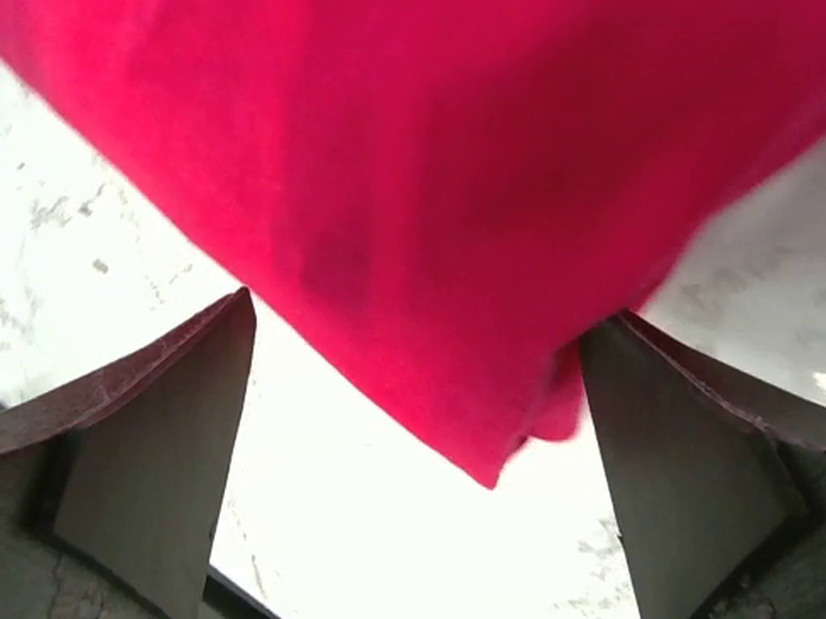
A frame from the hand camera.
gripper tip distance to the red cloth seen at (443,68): 2.1 in
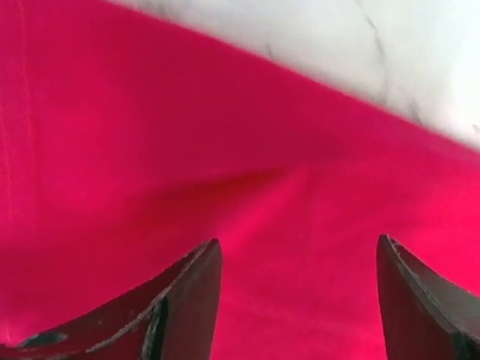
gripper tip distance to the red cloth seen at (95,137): 2.9 in
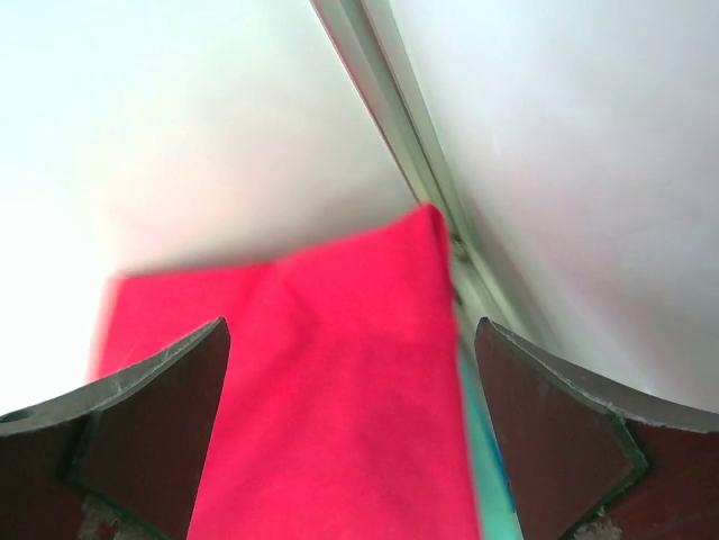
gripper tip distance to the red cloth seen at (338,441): 4.7 in
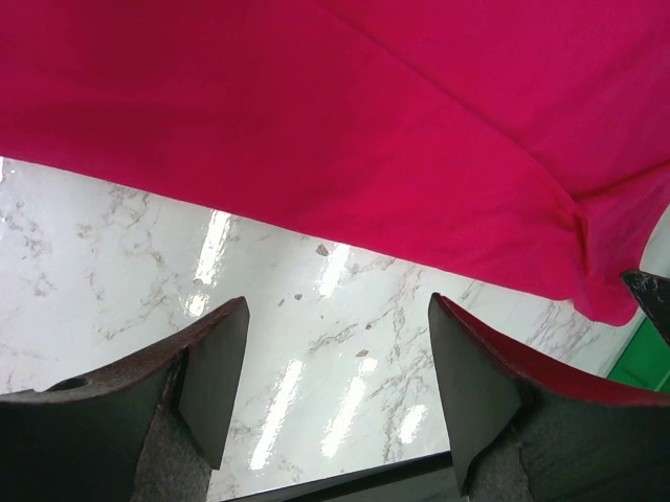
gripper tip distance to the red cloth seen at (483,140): 7.1 in
